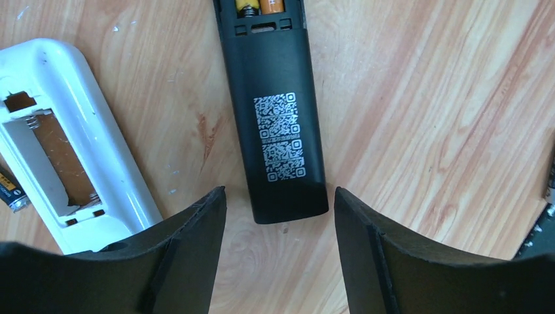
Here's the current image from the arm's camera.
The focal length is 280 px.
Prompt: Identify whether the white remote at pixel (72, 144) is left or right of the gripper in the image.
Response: Going by the photo, left.

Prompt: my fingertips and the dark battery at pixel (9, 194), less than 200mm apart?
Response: Yes

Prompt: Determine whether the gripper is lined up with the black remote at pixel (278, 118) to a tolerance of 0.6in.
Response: No

